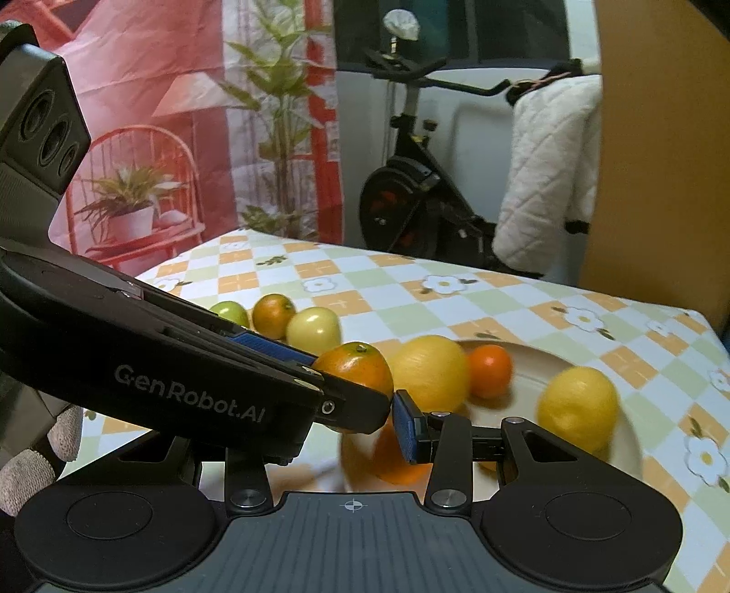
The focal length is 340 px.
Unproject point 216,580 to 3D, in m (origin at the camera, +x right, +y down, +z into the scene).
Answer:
(-0.020, 0.039, 0.036)

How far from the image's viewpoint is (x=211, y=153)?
0.856m

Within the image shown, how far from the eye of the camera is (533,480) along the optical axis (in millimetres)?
56

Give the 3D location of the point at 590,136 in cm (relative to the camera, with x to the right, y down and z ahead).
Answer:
(51.8, -40.0, 52.8)

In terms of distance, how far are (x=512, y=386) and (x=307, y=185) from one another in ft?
3.371

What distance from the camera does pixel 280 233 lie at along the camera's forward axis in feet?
3.623

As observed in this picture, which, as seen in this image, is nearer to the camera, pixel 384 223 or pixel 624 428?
pixel 624 428

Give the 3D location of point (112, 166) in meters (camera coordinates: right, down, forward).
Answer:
(-0.663, -0.420, 0.691)

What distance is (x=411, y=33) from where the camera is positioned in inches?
47.09

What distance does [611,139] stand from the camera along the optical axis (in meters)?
0.382

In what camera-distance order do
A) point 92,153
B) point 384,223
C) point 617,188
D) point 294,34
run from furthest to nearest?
point 384,223 > point 294,34 > point 92,153 > point 617,188

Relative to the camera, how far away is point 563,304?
36.2 centimetres

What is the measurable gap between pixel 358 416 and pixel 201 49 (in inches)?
42.09

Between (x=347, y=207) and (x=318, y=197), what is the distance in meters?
0.486

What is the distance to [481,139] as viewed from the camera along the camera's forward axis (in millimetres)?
1185

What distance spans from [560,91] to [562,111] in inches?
2.86

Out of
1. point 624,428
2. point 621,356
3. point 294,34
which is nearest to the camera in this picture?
point 624,428

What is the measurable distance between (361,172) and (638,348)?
1520 mm

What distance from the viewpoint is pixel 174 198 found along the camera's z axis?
0.852 m

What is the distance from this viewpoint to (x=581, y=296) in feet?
1.236

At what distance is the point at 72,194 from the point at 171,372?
3.296ft

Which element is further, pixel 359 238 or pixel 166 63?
pixel 359 238

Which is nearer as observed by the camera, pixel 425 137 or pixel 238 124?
pixel 238 124
